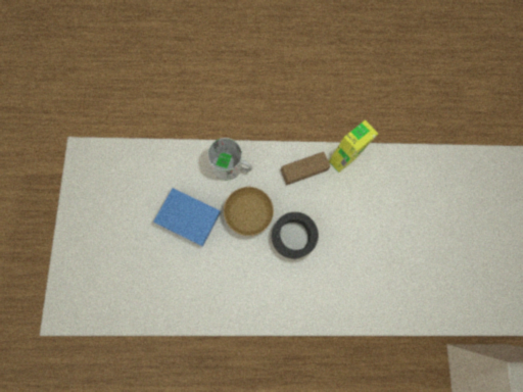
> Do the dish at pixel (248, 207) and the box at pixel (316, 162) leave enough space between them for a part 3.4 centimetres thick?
Yes.
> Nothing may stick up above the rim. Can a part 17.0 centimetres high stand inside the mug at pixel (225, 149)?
No.
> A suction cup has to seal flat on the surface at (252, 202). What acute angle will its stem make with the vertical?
Roughly 1°.
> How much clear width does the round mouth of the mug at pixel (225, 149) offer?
Roughly 8.2 centimetres.
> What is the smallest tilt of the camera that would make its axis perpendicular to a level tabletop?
Roughly 14°.
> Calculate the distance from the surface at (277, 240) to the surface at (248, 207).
Roughly 12.2 centimetres.
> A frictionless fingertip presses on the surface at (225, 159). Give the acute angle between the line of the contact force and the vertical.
Roughly 1°.
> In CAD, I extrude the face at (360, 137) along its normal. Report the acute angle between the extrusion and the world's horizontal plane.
Roughly 90°.
